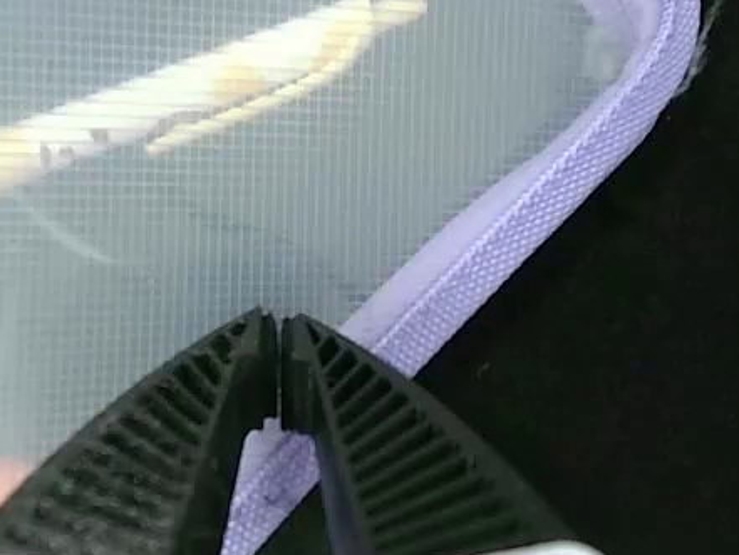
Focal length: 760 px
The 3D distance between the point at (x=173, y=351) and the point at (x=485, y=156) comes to 8 centimeters.
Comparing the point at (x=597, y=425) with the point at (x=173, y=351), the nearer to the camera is the point at (x=173, y=351).
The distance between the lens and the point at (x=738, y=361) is 19 centimeters.
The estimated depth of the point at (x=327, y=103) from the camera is 17 centimeters.
